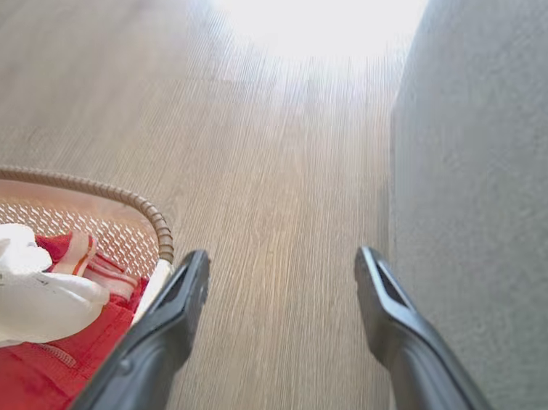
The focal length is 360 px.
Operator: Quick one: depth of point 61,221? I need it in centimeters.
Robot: The depth is 31.0 cm.
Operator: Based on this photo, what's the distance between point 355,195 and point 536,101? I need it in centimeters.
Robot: Somewhere around 30.0 cm.
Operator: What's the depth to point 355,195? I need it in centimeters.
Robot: Its depth is about 47.3 cm.
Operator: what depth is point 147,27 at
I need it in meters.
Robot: It's about 0.676 m away.
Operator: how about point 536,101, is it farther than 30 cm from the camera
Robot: no
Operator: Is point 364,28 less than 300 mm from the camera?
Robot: no
